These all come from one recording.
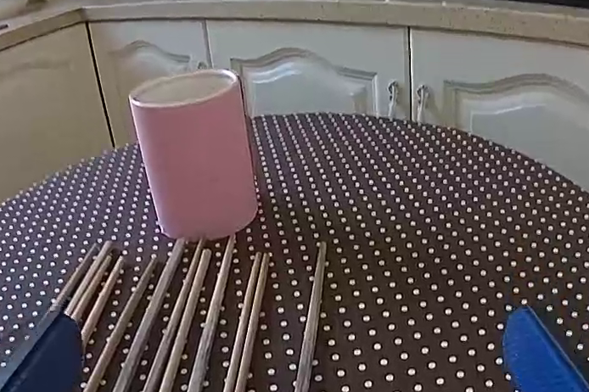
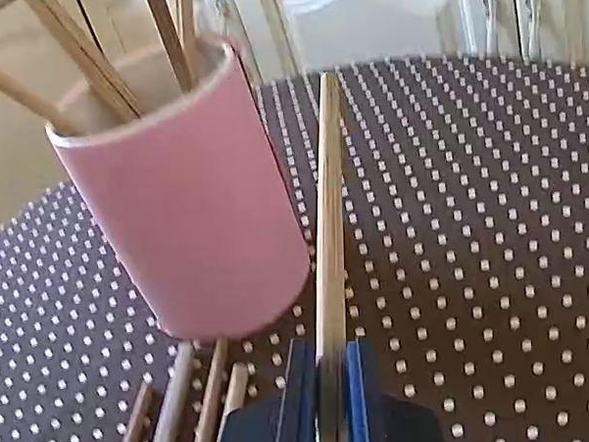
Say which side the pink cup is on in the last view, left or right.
left

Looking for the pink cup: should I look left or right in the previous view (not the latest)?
left

